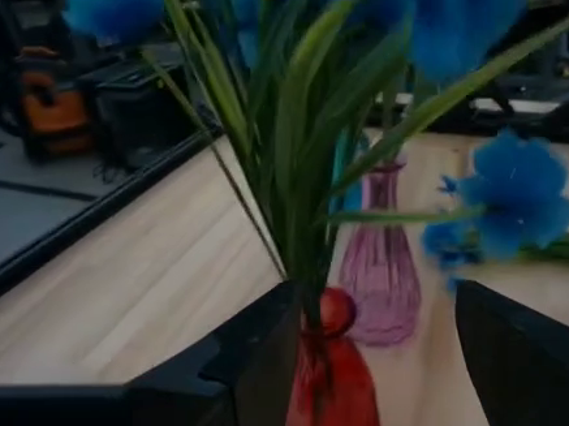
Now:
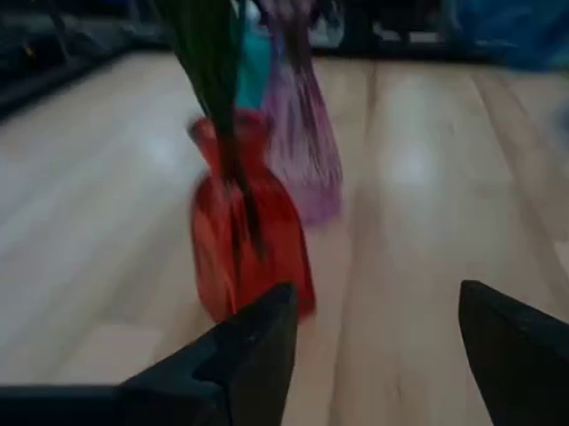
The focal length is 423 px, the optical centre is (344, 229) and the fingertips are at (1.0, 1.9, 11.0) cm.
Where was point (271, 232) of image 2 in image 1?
[343, 384]
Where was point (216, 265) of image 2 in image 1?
[298, 411]
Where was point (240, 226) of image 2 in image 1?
[320, 385]
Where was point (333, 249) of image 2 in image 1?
[405, 376]
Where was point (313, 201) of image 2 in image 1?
[388, 320]
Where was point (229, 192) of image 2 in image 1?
[315, 363]
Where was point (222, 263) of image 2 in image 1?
[302, 414]
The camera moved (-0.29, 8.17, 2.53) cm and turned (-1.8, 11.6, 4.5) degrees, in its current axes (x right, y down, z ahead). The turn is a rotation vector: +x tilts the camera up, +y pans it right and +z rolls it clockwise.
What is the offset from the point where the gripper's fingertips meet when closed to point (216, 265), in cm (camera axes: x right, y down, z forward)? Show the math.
Match in image 1: (298, 411)
Lens distortion: small
Without the rotation = (298, 411) rotated by (1.8, -11.6, -4.5) degrees = (224, 409)
Parallax in y = 409 - 265 = 144 px
Pixels from centre = 409 - 229 = 180 px
Depth = (focal length * move down - pixels from centre * move ahead) / parallax = (423 * 8.17 - 180 * 2.53) / 144 = (3455.91 - 455.4) / 144 = 3000.51 / 144 = 20.8 cm
Right of the camera = (x - centre x) * depth / focal length = (216 - 344) * 20.8 / 423 = -6.3 cm
Down from the camera = (y - centre y) * depth / focal length = (265 - 229) * 20.8 / 423 = 1.8 cm
Offset = (right, down, depth) - fingertips = (-6.3, 1.8, 20.8) - (1.0, 1.9, 11.0) = (-7.3, -0.1, 9.8) cm
Between the fingers? no
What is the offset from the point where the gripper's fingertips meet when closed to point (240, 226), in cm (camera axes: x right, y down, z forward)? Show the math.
Match in image 1: (320, 385)
Lens distortion: small
Without the rotation = (320, 385) rotated by (1.8, -11.6, -4.5) degrees = (245, 379)
Parallax in y = 379 - 226 = 153 px
Pixels from centre = 379 - 229 = 150 px
Depth = (focal length * move down - pixels from centre * move ahead) / parallax = (423 * 8.17 - 150 * 2.53) / 153 = (3455.91 - 379.5) / 153 = 3076.41 / 153 = 20.1 cm
Right of the camera = (x - centre x) * depth / focal length = (240 - 344) * 20.1 / 423 = -4.9 cm
Down from the camera = (y - centre y) * depth / focal length = (226 - 229) * 20.1 / 423 = -0.1 cm
Offset = (right, down, depth) - fingertips = (-4.9, -0.1, 20.1) - (1.0, 1.9, 11.0) = (-5.9, -2.0, 9.1) cm
Between the fingers? no
